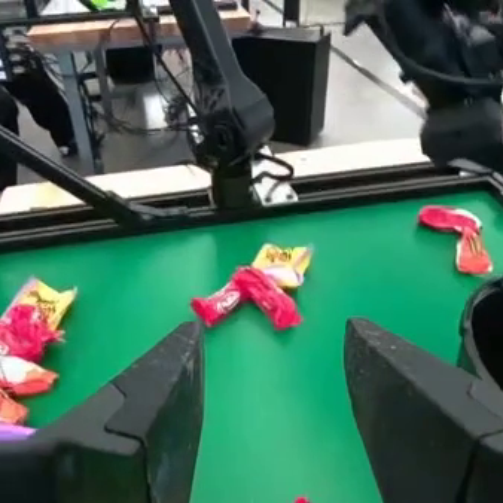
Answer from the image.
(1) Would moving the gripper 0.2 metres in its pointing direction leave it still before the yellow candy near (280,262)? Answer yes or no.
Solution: yes
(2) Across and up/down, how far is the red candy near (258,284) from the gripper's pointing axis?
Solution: right by 0.025 metres, down by 0.146 metres
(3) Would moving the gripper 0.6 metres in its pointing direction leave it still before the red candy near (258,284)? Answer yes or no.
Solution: no
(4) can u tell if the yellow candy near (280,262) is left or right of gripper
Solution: right
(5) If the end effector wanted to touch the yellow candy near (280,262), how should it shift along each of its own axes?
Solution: right by 0.053 metres, down by 0.137 metres, forward by 0.424 metres
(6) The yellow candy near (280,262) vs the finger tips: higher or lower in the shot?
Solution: higher
